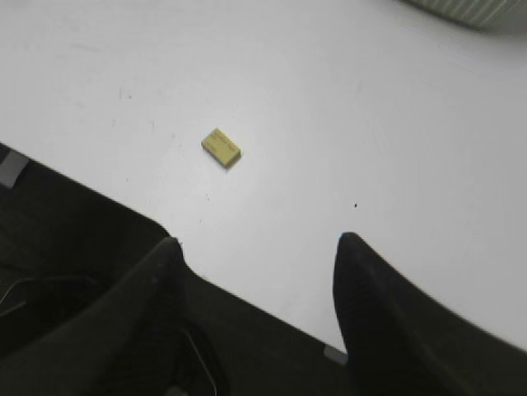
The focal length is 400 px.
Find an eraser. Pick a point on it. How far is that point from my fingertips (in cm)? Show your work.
Where the fingertips would meet: pixel (261, 267), depth ≈ 12.1 cm
Eraser: pixel (221, 148), depth ≈ 36.8 cm
Forward = object depth - fingertip depth = 36.8 - 12.1 = 24.7 cm
Right of the fingertips ≈ -3.9 cm
Down from the fingertips ≈ -5.7 cm
Total distance = √(forward² + right² + down²) = √(24.7² + (-3.9)² + (-5.7)²) = 25.6 cm
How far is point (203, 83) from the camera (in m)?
0.402
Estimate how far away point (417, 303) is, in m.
0.082
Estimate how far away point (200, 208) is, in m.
0.361
